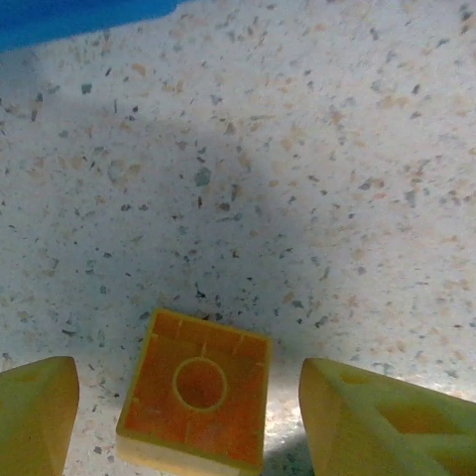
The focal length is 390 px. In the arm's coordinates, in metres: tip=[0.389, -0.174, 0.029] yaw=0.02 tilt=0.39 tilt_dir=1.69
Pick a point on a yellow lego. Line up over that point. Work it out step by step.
Yellow lego: at (193, 412)
Going straight down, the gripper lands at: (186, 379)
Error right in the picture ≈ 0.002 m
Error up in the picture ≈ -0.005 m
Picture right, in the arm's axes = (cos(yaw), sin(yaw)) = (cos(0.02), sin(0.02)) = (1.000, 0.020)
Picture up, in the arm's axes = (-sin(yaw), cos(yaw)) = (-0.020, 1.000)
Move = error right × picture right + error up × picture up = 0.002 × (1.000, 0.020) + (-0.005) × (-0.020, 1.000) = (0.002, -0.005) m
Goal = tip + move = (0.389, -0.174) + (0.002, -0.005) = (0.391, -0.179) m
Distance to move = √(0.002² + (-0.005)²) = 0.005 m
Lined up to begin with (within 0.02 m)? 0.005 < 0.02, so yes
